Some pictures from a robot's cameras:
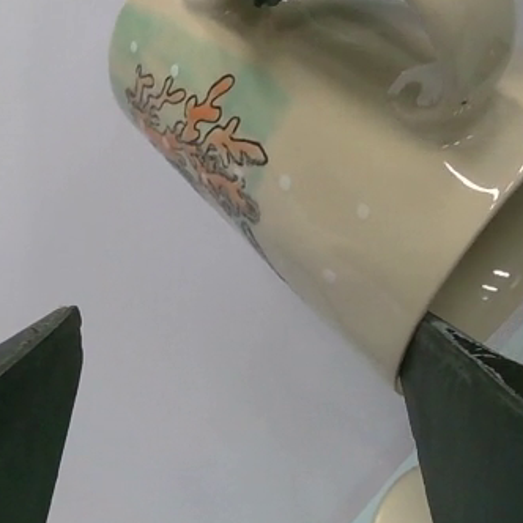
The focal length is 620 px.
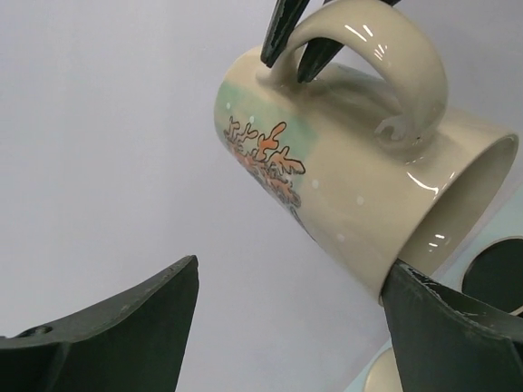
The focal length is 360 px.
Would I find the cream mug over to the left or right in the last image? right
